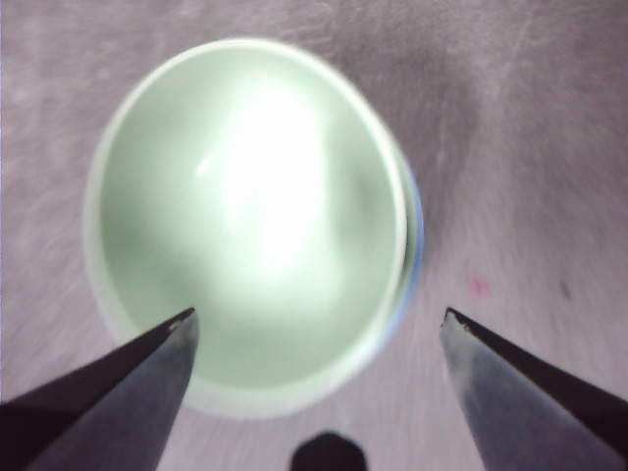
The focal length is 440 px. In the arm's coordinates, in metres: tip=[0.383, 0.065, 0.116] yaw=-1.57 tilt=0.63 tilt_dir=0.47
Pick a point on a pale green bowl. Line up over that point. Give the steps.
Pale green bowl: pixel (251, 200)
Spot straight below the gripper: (353, 318)
Offset right in the picture: about -0.063 m
Offset up in the picture: about 0.061 m
Picture right, in the arm's axes = (cos(yaw), sin(yaw)) = (cos(-1.57), sin(-1.57)) = (0.001, -1.000)
Picture up, in the arm's axes = (-sin(yaw), cos(yaw)) = (1.000, 0.001)
Move = offset right * picture right + offset up * picture up = -0.063 * (0.001, -1.000) + 0.061 * (1.000, 0.001) = (0.061, 0.063) m
Goal = tip + move = (0.383, 0.065) + (0.061, 0.063) = (0.444, 0.128) m
Distance to move = sqrt(0.061^2 + 0.063^2) = 0.088 m
Lined up to begin with (within 0.02 m)? 0.088 >= 0.02, so no
